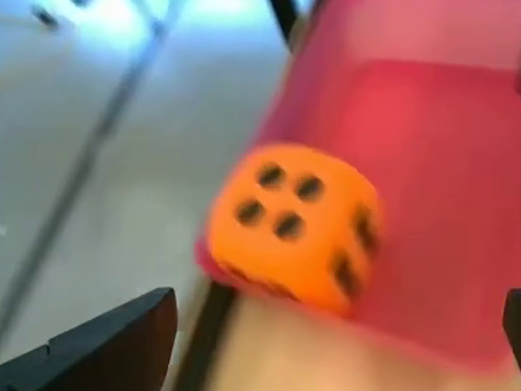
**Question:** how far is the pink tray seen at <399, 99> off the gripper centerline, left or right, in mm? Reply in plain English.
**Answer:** With respect to the gripper tips, the lateral displacement of the pink tray seen at <399, 99> is 75 mm to the right.

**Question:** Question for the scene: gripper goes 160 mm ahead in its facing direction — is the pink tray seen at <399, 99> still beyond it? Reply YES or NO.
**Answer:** YES

